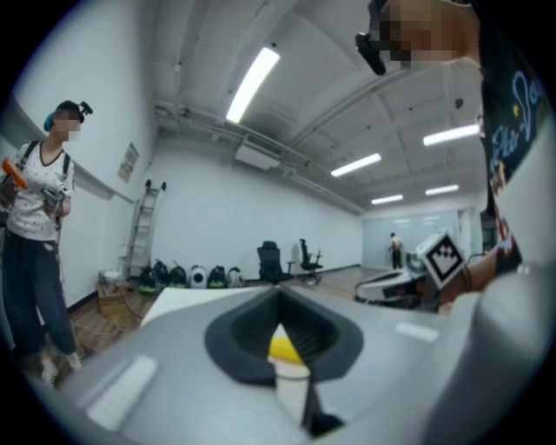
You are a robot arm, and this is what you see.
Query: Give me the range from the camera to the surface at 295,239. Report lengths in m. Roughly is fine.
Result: 3.75 m
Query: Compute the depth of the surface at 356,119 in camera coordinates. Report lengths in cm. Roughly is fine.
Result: 220 cm
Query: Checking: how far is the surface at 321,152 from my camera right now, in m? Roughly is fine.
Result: 3.47 m
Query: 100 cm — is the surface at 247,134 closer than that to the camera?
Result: no
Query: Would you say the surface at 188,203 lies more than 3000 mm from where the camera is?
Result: no
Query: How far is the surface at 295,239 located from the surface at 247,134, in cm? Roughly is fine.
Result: 291 cm
